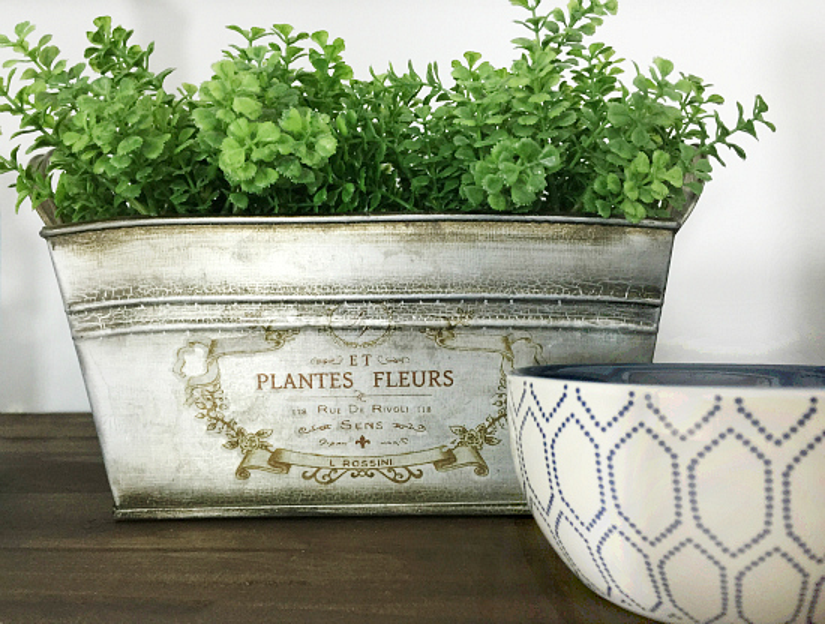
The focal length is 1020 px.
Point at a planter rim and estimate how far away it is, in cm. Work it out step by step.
Location: (347, 219)
Opposite edges: (41, 233), (680, 224)
Span in the image = √((680 - 41)² + (233 - 224)²) = 639 px
Actual span ≈ 27.0 cm
Distance = focal length · actual span / span in the image = 1020 · 27.0 / 639 = 43.1 cm
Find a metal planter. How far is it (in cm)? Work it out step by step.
Location: (336, 351)
Opposite edges: (84, 378), (656, 315)
Span in the image = √((656 - 84)² + (378 - 315)²) = 575 px
Actual span ≈ 24.5 cm
Distance = focal length · actual span / span in the image = 1020 · 24.5 / 575 = 43.5 cm
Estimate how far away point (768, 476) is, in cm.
30.8
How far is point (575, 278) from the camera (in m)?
0.435
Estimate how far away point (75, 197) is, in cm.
44.9
